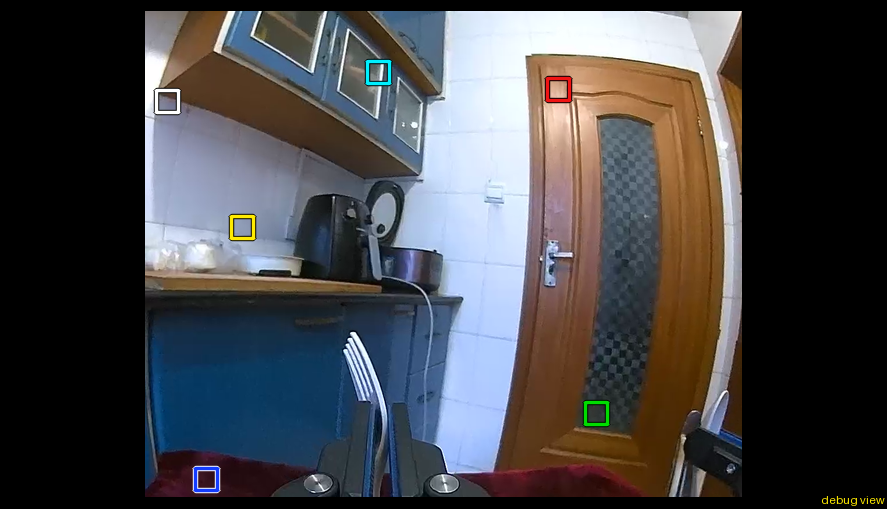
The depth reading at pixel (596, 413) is 1.25m.
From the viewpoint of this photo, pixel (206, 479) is 0.25m away.
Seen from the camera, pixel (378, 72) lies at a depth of 1.24m.
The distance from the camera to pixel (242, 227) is 1.04m.
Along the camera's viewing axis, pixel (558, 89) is 1.45m out.
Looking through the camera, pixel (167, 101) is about 0.74m away.
